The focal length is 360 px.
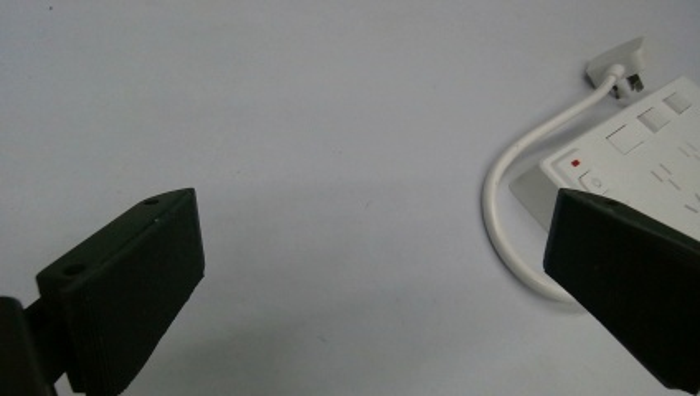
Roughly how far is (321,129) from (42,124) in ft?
0.397

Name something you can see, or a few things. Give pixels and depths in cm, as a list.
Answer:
- plug (614,66): 25.9 cm

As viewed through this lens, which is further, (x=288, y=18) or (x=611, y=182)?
(x=288, y=18)

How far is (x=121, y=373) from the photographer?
0.202 feet

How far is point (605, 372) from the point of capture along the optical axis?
15.9cm

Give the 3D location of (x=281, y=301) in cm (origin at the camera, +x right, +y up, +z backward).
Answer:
(-2.7, -4.0, -13.9)

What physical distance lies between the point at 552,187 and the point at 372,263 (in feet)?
0.335

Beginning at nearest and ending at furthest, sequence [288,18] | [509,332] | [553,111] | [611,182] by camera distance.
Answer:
[509,332], [611,182], [288,18], [553,111]

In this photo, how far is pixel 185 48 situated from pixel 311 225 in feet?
0.399

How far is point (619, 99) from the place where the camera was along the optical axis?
0.935ft

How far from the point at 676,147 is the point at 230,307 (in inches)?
10.78

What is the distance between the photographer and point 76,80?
16.5 centimetres

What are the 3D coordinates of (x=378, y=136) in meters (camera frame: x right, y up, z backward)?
(0.016, 0.034, -0.196)

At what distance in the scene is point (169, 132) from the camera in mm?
164

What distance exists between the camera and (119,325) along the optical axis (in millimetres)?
61

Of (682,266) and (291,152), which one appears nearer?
(682,266)

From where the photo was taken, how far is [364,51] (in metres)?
0.229

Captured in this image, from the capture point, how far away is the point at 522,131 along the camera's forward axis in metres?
0.232
